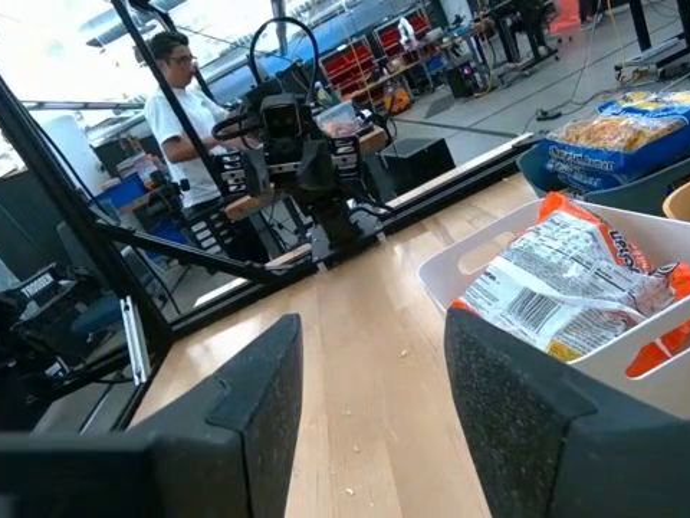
L/R of the teal bin @ (638, 196) w.r.t. gripper: Right
gripper advance to level with the teal bin @ (638, 196): 27.4 cm
